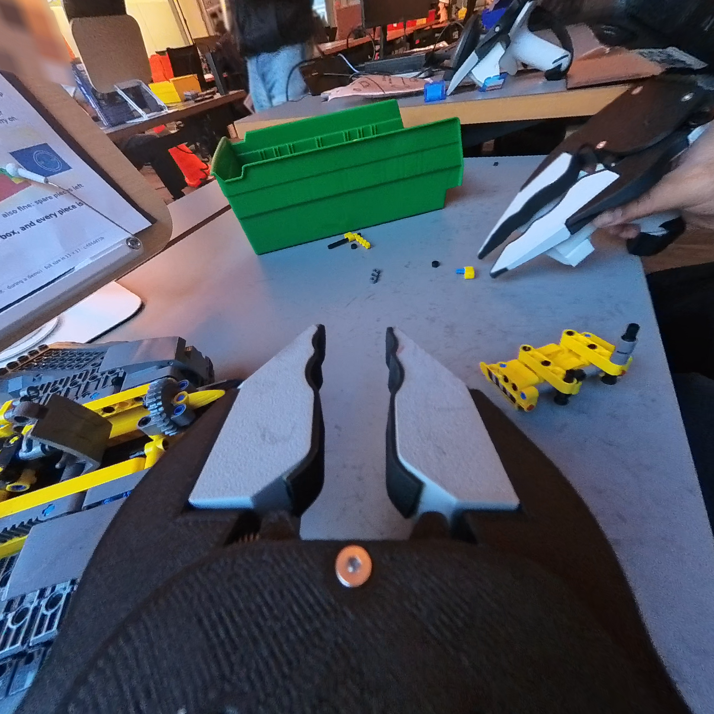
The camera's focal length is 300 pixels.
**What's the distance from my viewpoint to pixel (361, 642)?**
I'd say 0.042 m.

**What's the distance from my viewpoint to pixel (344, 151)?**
I'd say 0.330 m.

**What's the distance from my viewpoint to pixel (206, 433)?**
I'd say 0.079 m.

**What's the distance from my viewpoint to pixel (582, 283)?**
I'd say 0.269 m.

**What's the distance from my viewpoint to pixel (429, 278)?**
I'd say 0.308 m.

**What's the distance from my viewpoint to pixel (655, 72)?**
I'd say 0.412 m.

